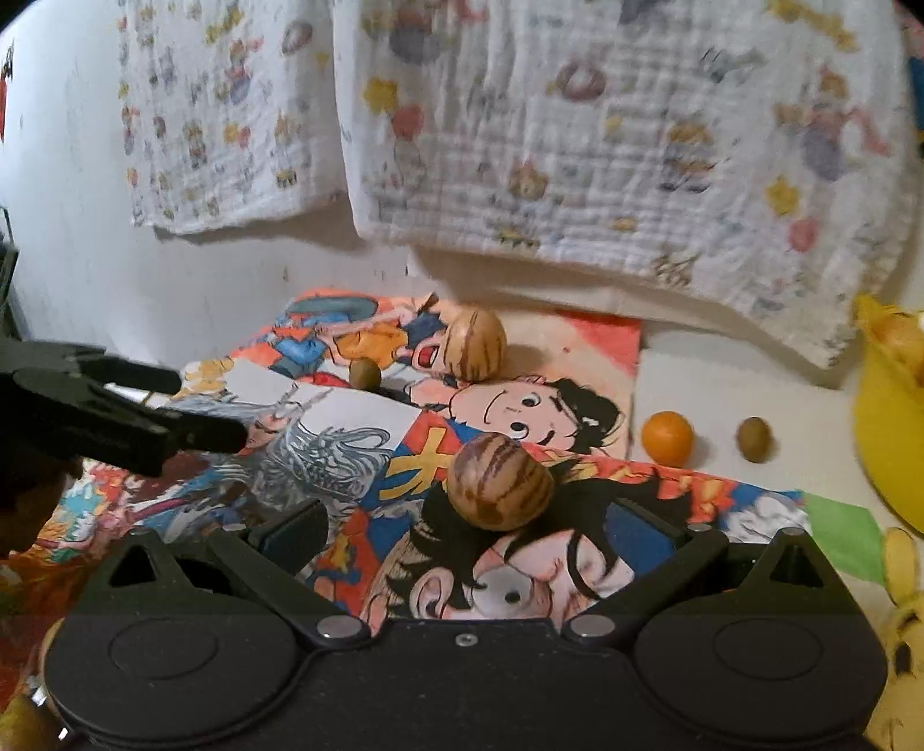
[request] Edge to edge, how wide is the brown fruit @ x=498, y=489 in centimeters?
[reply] about 5.0 cm
